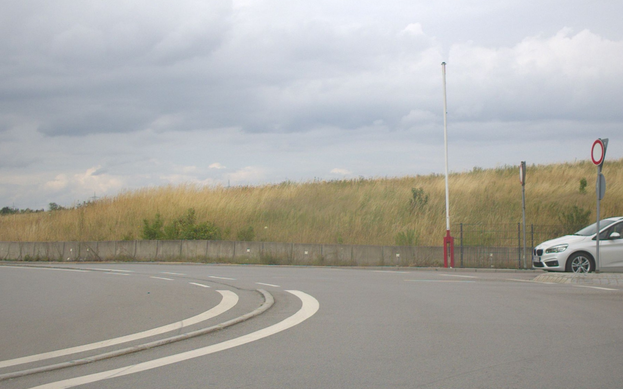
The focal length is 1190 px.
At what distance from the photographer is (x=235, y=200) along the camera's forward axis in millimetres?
49820

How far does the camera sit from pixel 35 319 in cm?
1541

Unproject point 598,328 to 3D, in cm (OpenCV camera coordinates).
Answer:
(369, 172, 1530)

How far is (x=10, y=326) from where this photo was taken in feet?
47.8

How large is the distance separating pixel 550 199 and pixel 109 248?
55.4 feet

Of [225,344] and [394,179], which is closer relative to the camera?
[225,344]

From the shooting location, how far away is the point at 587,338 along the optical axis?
14.1 m

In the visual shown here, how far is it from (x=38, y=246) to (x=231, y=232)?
839 cm

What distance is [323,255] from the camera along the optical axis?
3916 centimetres

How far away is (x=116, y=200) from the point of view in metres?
54.2

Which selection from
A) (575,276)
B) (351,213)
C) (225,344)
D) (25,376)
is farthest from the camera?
(351,213)

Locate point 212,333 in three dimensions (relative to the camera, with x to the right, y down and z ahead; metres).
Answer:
(-1.17, 1.63, 14.00)

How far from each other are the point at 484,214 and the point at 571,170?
11557mm

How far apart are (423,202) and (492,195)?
4.78 m

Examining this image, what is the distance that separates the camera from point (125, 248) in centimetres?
4276

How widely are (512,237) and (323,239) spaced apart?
22.4ft

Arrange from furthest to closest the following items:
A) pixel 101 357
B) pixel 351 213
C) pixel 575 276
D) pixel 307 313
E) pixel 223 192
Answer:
pixel 223 192 > pixel 351 213 > pixel 575 276 > pixel 307 313 > pixel 101 357

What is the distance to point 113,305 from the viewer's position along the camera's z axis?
1783 cm

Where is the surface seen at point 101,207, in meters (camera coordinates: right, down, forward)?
(-9.20, 0.58, 52.08)

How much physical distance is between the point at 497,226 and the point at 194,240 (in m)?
11.2

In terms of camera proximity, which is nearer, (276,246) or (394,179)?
(276,246)

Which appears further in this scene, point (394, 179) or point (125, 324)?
point (394, 179)

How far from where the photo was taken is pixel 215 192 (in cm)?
5083
